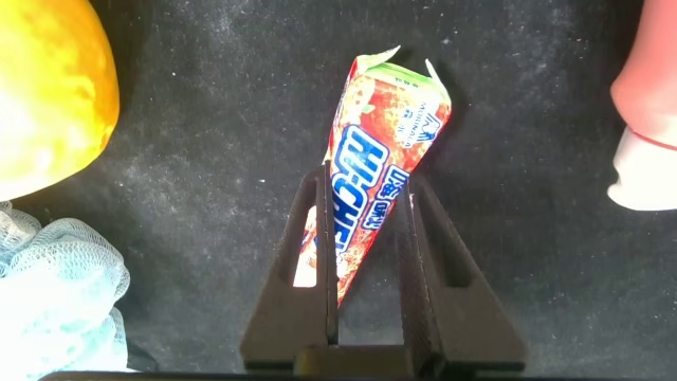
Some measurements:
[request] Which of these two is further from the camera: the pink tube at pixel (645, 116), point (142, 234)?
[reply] point (142, 234)
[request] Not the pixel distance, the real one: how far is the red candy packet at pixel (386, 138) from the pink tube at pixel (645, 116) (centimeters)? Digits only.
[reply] 6.4
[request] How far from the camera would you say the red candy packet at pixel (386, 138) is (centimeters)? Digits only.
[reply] 9.9
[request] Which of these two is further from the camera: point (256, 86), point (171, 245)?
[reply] point (171, 245)
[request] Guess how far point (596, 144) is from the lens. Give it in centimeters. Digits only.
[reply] 10.7
